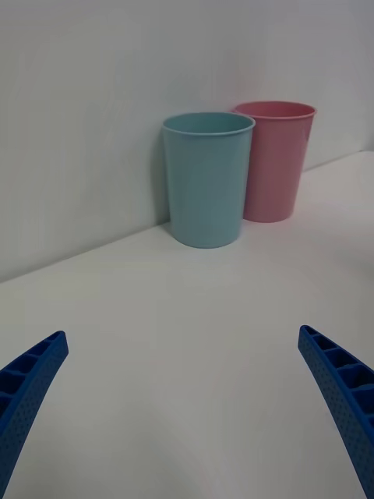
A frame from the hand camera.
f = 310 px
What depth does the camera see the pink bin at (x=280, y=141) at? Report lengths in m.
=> 0.583 m
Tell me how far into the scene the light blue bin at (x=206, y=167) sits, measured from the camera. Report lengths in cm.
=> 51.7 cm
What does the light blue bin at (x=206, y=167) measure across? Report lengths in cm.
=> 14.8 cm
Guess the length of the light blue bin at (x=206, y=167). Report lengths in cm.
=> 26.8 cm
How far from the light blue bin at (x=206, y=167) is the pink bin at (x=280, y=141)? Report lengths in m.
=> 0.172 m
